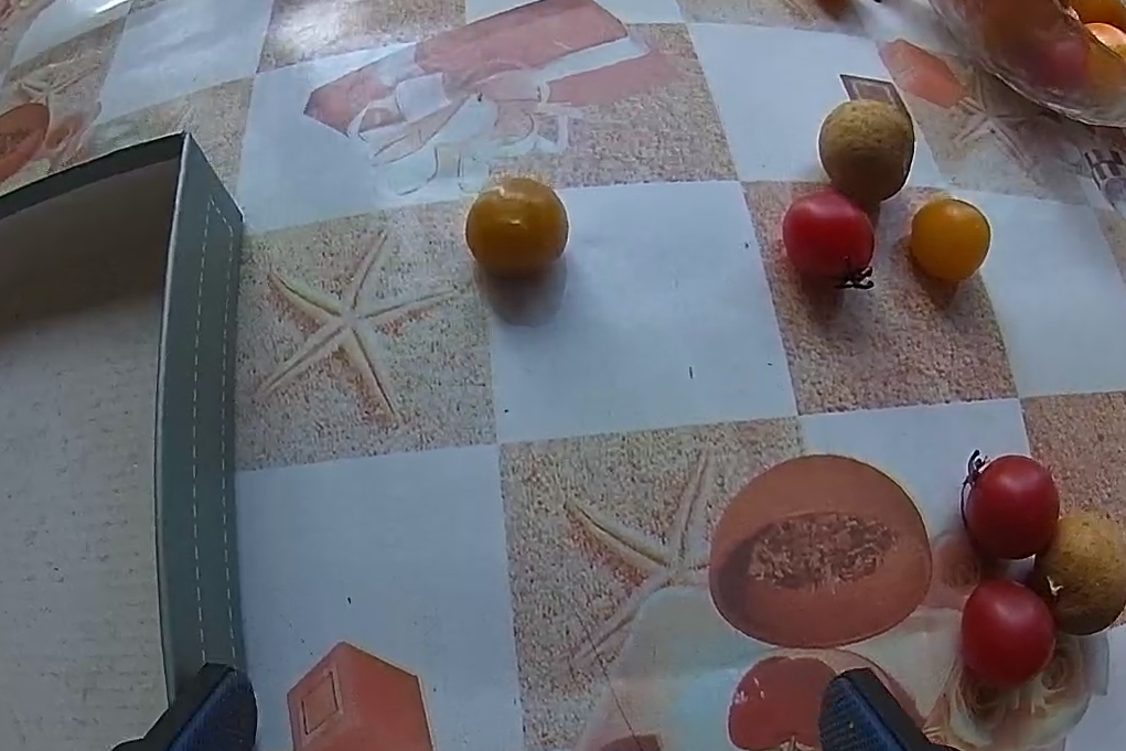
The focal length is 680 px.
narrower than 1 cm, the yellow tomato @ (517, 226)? No
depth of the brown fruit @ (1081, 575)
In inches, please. About 4.4 in
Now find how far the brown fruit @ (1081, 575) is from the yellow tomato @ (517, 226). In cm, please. About 14.5 cm
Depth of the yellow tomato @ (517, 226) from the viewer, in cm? About 13.8 cm
